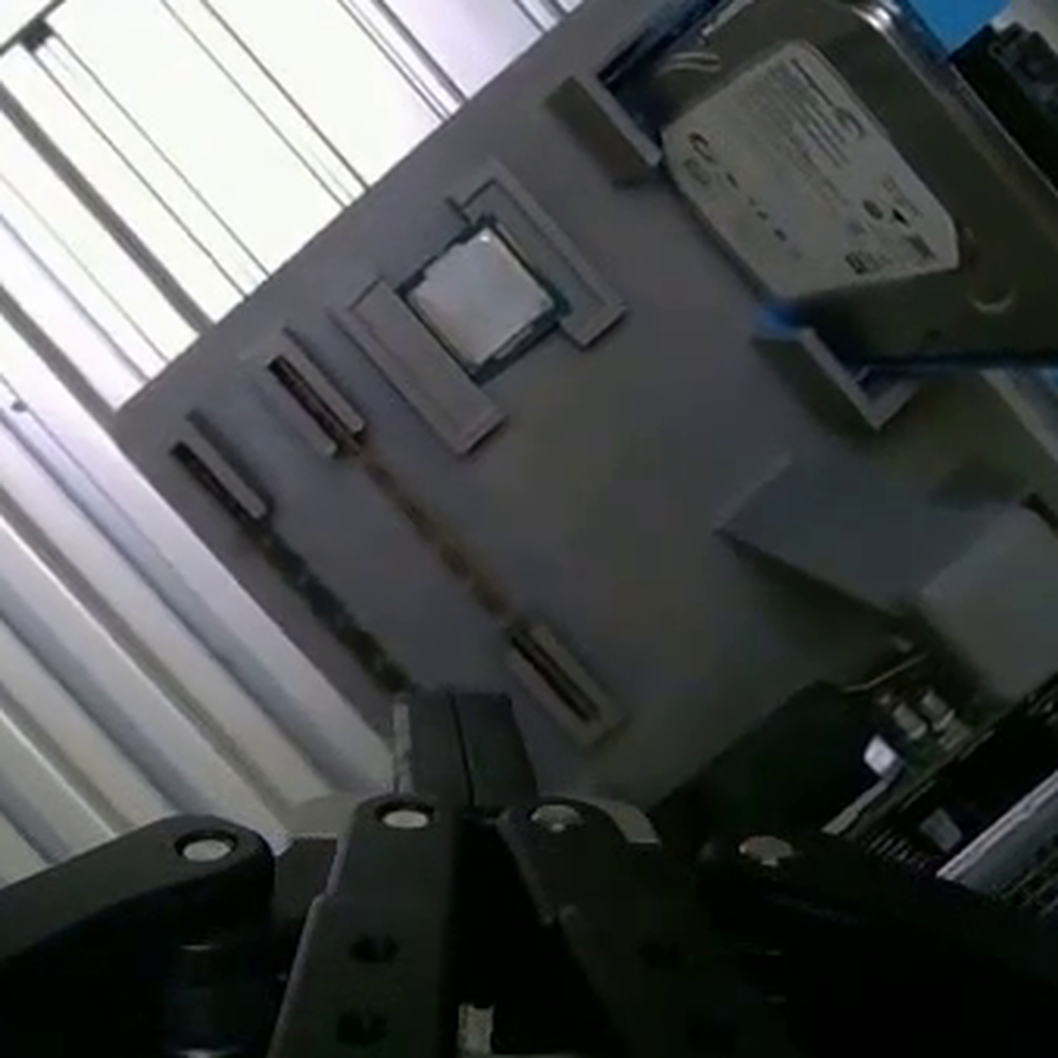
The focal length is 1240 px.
<question>Does the small square chip measure less than 2 inches from side to side?</question>
<answer>Yep.</answer>
<question>If I'm looking through this camera, how far away is the small square chip? Round it. Answer in a sentence.</question>
<answer>Looking through the camera, the small square chip is about 14 inches away.</answer>
